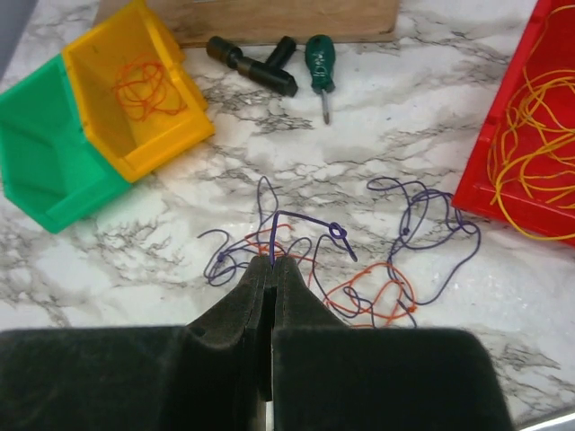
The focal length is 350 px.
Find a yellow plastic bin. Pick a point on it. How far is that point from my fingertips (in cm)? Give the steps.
Where the fingertips would meet: at (275, 264), depth ≈ 14.9 cm
Yellow plastic bin: at (124, 36), depth ≈ 42.9 cm
Ahead = object depth − fingertip depth = 42.9 − 14.9 = 28.0 cm
Right of the fingertips ≈ -19.8 cm
Down from the fingertips ≈ -24.3 cm
Total distance = √(ahead² + right² + down²) = √(28.0² + (-19.8)² + (-24.3)²) = 42.0 cm
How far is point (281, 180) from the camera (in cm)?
38.5
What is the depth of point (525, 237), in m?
0.30
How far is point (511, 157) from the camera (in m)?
0.30
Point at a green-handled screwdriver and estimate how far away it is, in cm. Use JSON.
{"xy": [320, 51], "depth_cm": 37.4}
